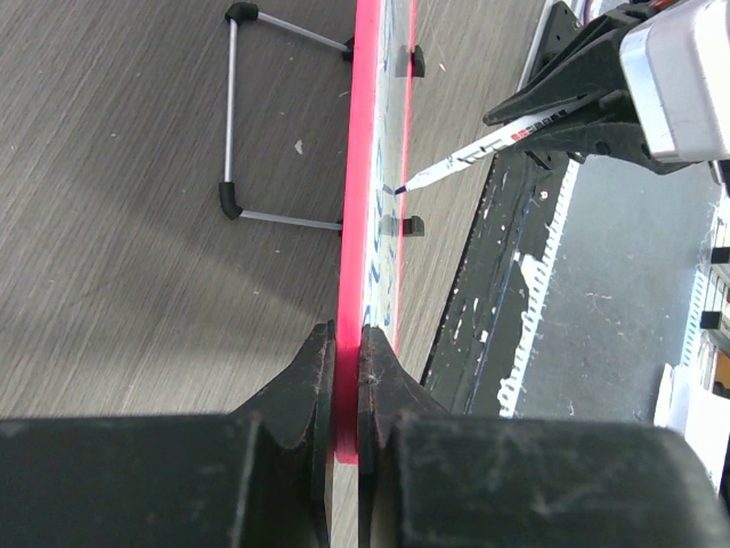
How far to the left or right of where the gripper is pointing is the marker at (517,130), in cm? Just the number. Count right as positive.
8.9

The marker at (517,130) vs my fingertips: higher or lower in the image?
higher

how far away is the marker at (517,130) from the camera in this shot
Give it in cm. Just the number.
25.6

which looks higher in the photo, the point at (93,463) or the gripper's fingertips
the gripper's fingertips

